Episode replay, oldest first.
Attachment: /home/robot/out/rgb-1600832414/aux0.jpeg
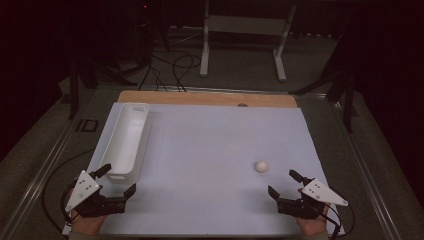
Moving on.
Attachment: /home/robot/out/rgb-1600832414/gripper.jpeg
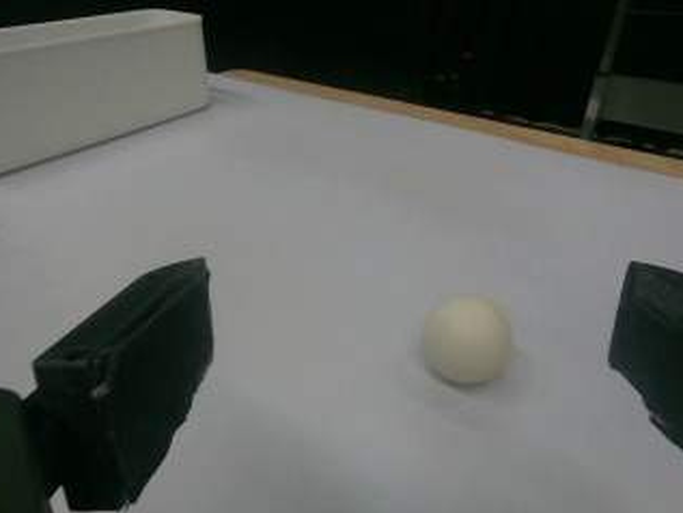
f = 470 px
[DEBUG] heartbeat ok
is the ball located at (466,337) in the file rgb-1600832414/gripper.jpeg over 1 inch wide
Yep
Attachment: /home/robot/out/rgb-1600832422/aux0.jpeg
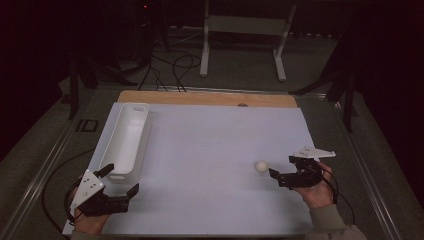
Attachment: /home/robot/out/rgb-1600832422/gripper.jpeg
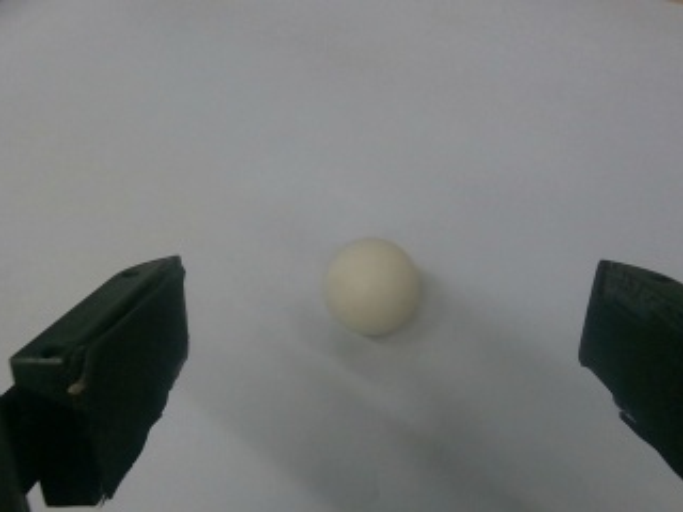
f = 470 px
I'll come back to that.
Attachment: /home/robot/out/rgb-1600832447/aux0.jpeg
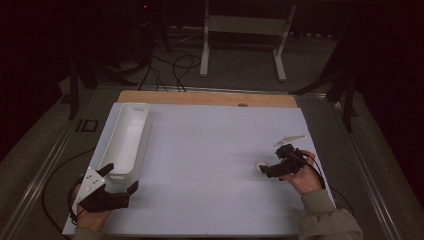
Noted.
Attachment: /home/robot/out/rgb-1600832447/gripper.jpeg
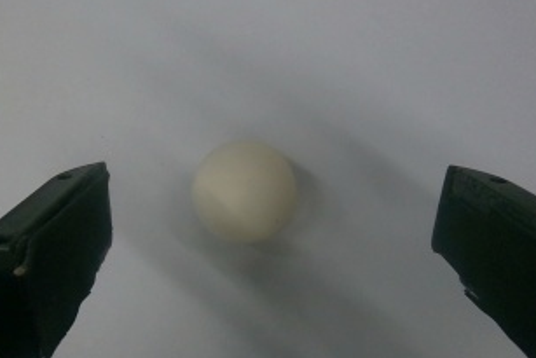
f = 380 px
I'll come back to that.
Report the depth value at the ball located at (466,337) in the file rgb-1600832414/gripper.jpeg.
7.9 inches
